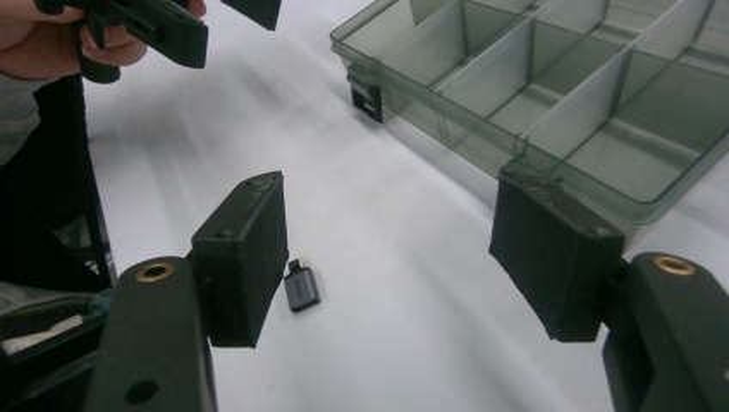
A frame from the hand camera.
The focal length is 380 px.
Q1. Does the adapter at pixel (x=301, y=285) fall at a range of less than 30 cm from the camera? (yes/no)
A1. yes

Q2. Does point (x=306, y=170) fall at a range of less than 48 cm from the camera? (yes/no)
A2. yes

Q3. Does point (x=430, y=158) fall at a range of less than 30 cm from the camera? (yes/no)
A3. yes

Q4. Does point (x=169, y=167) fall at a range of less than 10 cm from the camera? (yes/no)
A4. no

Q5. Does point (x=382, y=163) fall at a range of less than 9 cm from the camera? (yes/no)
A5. no

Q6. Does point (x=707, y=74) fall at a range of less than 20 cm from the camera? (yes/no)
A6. yes

